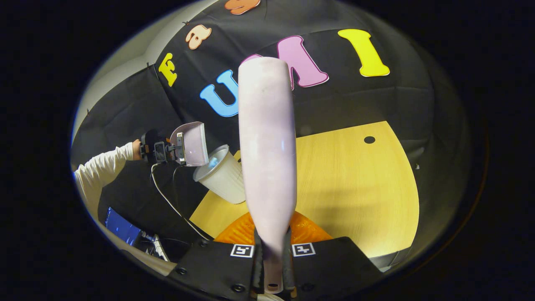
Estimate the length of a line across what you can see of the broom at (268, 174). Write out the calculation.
True size ≈ 3.6 cm
Edges: (242, 176), (296, 173)
Apparent size = √((296 - 242)² + (176 - 173)²) = 54 px
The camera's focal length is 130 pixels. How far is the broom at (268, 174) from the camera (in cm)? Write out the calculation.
Depth = focal length × true size / apparent size = 130 × 3.6 / 54 = 8.7 cm
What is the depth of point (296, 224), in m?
0.096
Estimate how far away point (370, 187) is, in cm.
30.9
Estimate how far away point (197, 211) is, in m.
0.674
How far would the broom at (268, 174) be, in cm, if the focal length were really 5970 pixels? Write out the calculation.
Depth = focal length × true size / apparent size = 5970 × 3.6 / 54 = 398.0 cm
